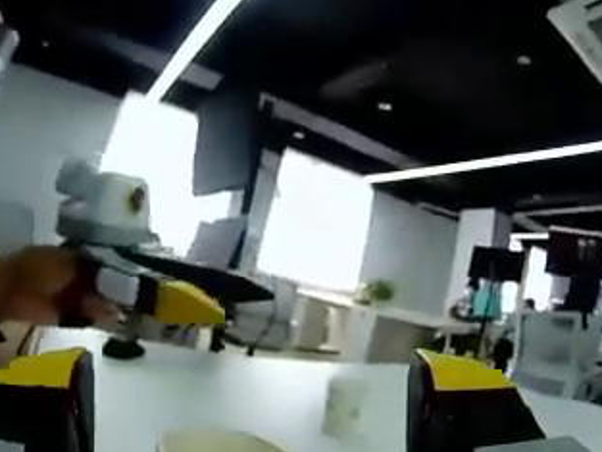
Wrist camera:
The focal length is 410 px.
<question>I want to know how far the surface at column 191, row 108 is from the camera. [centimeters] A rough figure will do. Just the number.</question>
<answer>516</answer>
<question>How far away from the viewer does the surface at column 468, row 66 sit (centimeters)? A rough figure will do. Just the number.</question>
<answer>298</answer>
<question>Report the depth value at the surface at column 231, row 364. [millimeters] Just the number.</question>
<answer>870</answer>
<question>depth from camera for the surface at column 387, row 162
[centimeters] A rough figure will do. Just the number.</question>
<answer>602</answer>
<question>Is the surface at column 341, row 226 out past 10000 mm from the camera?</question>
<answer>nope</answer>
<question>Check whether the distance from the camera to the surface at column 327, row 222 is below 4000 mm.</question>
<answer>nope</answer>
